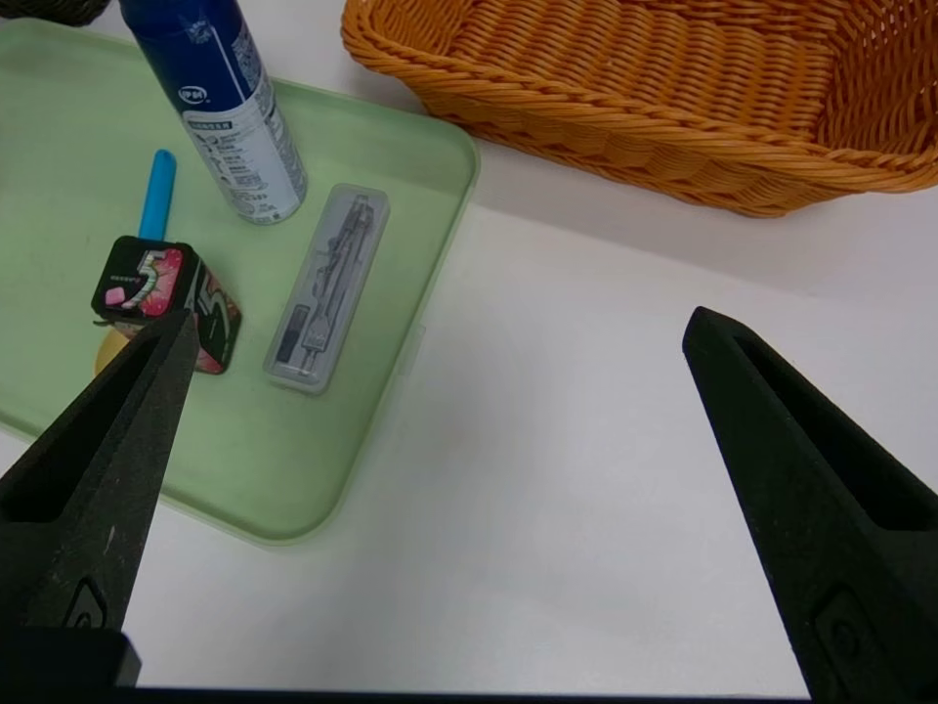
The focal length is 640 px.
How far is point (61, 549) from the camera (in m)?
0.069
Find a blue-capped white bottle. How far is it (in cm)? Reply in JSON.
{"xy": [194, 40], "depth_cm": 25.6}
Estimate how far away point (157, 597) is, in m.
0.321
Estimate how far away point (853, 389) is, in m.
0.320
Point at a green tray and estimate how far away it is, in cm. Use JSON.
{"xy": [60, 118], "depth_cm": 43.6}
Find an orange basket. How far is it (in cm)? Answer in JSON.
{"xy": [754, 106], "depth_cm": 37.1}
